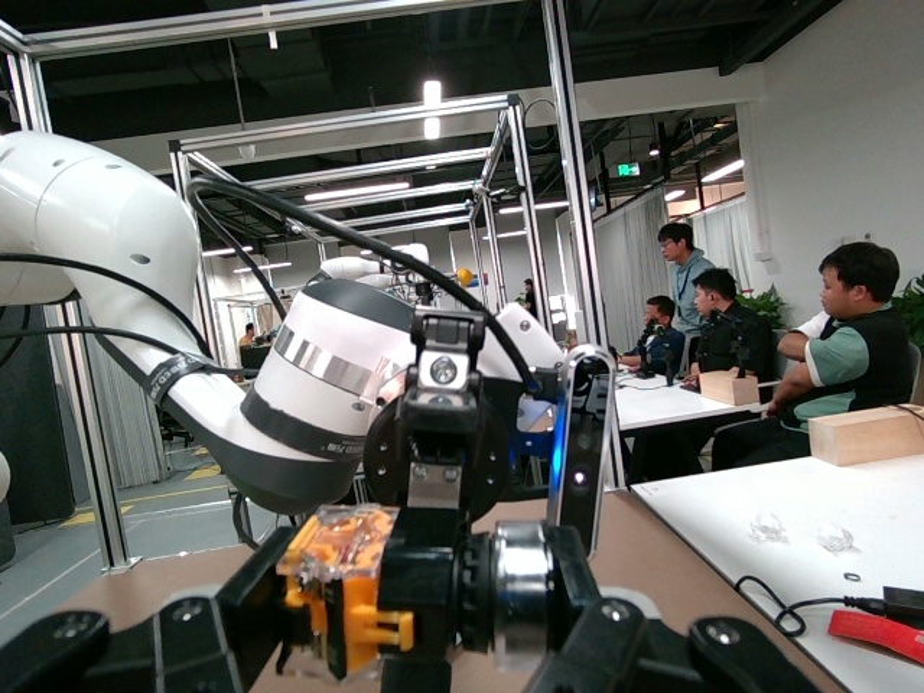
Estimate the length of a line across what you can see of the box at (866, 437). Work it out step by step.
True size ≈ 11.1 cm
Edge pixels: (863, 410), (870, 460)
Size in the image = sqrt((870 - 863)^2 + (460 - 410)^2) = 50 px
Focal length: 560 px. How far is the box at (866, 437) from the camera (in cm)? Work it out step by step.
Distance = focal length * true size / size in the image = 560 * 11.1 / 50 = 124.3 cm
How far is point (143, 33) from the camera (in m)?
1.168
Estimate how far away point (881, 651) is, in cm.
65.1
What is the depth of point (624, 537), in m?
1.046
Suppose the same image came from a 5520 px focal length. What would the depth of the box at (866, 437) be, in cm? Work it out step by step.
Distance = focal length * true size / size in the image = 5520 * 11.1 / 50 = 1225.4 cm
